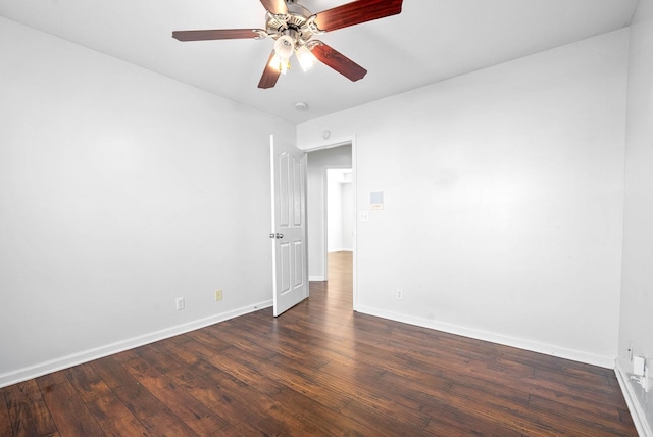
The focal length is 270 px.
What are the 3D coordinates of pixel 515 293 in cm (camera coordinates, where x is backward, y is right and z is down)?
(-239, 166, 66)

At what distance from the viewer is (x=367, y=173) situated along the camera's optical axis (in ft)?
10.8

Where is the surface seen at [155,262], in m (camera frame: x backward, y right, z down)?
(-2.60, -1.63, 0.42)

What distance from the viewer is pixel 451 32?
6.67 feet

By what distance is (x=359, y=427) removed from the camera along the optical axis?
146 centimetres

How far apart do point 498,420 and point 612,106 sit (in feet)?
7.66

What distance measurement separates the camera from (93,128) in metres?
2.25

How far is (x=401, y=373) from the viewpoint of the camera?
1988 mm

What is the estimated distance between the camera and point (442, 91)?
2785 millimetres

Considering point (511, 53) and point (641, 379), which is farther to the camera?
point (511, 53)

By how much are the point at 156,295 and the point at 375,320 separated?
2.27 m

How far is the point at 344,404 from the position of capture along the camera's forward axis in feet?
5.39

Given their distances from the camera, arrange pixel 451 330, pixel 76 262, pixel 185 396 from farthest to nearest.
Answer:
pixel 451 330 > pixel 76 262 > pixel 185 396

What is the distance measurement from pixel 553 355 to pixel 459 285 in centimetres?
84

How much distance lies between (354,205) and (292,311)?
152cm

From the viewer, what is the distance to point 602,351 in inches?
81.4

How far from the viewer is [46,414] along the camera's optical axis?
1.60 metres

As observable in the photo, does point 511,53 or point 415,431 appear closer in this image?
point 415,431

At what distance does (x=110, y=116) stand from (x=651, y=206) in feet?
12.3

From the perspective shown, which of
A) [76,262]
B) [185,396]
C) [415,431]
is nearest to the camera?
[415,431]

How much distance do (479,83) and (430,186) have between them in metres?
1.05

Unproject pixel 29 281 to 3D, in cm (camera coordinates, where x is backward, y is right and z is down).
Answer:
(-196, -214, 45)

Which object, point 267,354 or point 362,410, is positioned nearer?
point 362,410
